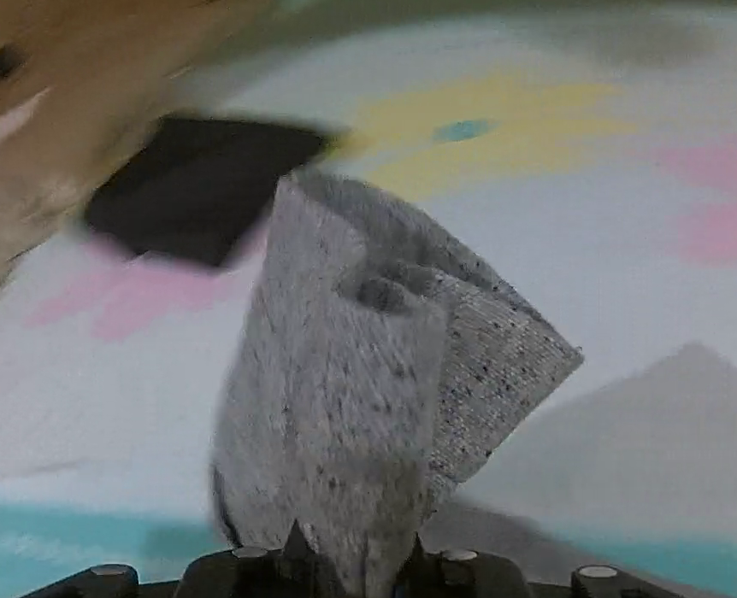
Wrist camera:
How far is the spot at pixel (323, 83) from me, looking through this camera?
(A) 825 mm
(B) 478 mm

A

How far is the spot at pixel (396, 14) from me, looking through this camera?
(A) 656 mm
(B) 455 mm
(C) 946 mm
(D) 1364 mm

C

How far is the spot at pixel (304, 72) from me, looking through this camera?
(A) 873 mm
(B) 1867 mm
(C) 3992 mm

A

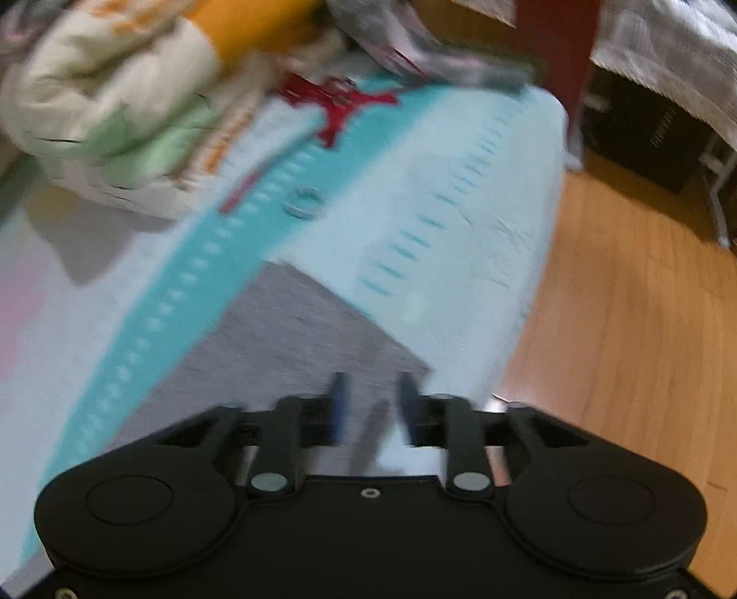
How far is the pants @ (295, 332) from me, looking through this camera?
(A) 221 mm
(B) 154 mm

A

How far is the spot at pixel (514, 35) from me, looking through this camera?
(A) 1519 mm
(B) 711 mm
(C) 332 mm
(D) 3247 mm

C

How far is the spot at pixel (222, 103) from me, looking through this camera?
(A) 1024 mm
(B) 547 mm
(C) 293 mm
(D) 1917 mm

C

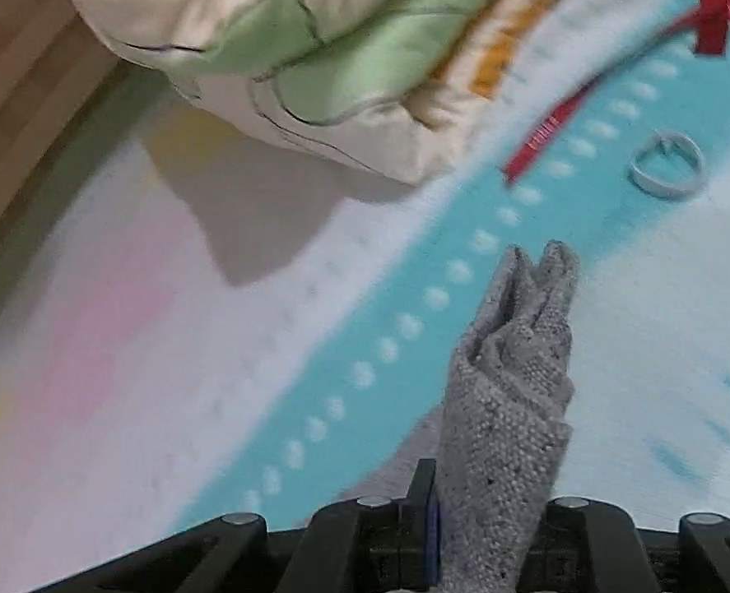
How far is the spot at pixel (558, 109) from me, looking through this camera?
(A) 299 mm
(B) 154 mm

A

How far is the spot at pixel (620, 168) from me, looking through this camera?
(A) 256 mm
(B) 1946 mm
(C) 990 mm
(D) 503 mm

A

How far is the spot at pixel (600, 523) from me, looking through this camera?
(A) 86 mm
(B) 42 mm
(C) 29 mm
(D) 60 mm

A

